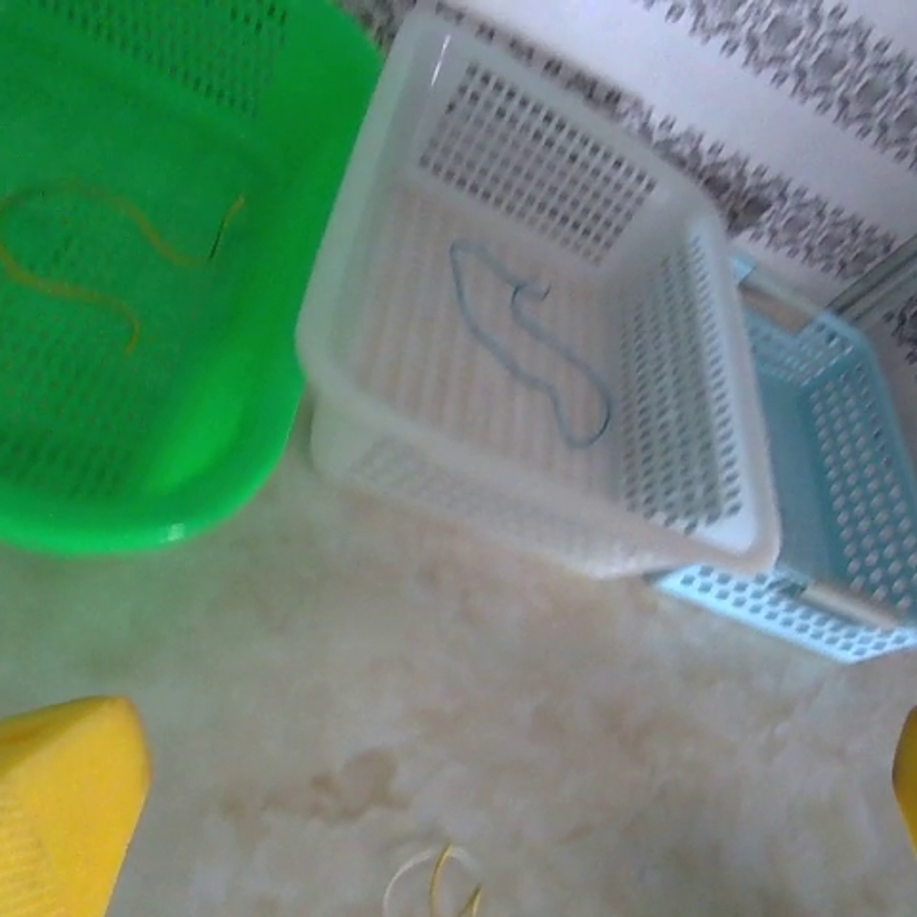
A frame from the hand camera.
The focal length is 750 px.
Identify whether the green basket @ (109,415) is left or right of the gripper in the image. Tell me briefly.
Hmm, left.
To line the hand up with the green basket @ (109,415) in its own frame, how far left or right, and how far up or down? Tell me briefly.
Go 186 millimetres to the left and 56 millimetres down.
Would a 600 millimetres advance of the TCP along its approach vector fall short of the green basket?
nope
